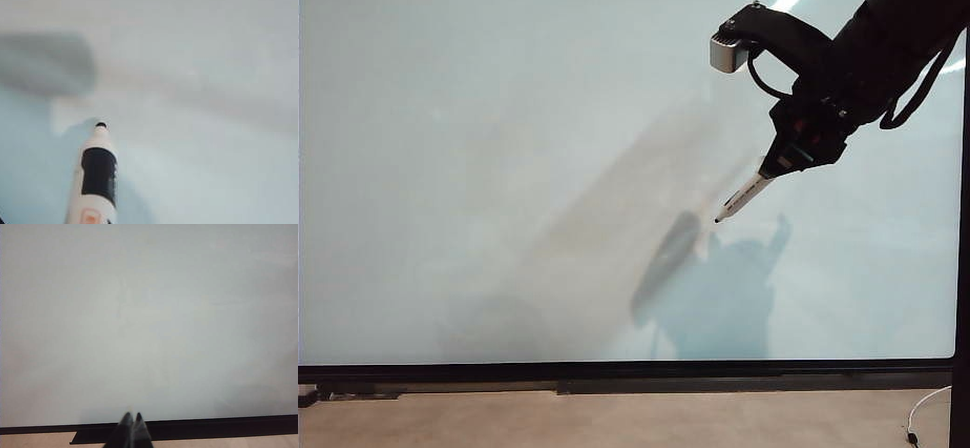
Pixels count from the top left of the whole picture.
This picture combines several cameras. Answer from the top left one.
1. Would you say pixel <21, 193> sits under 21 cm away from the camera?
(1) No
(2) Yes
(1) No
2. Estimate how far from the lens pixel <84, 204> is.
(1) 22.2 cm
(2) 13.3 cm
(2) 13.3 cm
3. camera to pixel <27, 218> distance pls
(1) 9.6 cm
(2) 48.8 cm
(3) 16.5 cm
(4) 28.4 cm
(4) 28.4 cm
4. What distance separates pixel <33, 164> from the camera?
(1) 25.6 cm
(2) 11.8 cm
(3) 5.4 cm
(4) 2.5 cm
(1) 25.6 cm
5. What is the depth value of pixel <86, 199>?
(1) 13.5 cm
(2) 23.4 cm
(1) 13.5 cm
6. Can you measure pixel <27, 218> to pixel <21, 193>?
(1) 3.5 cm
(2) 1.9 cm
(2) 1.9 cm
